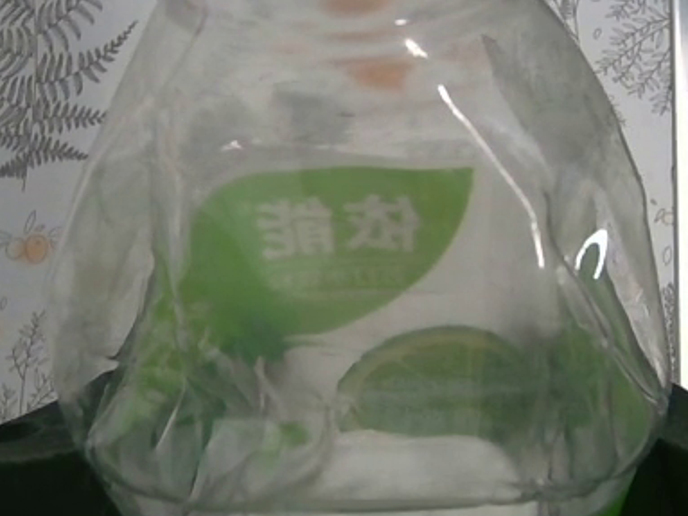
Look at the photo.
**i need the depth for the point at column 512, row 150**
316 mm

**Let me know the depth of the point at column 35, row 151.**
337 mm

**How far is the point at column 521, row 184 from where the picture was taken?**
314 mm

**how about the point at column 669, row 191, is it farther than 700 mm from the camera**
No

**how about the point at column 191, row 222, is it farther than 180 mm from the camera**
Yes

**What's the distance to the point at column 606, row 213 from the camera position?**
306 mm

**200 mm: is the point at column 103, row 144 farther than that from the camera?**
Yes

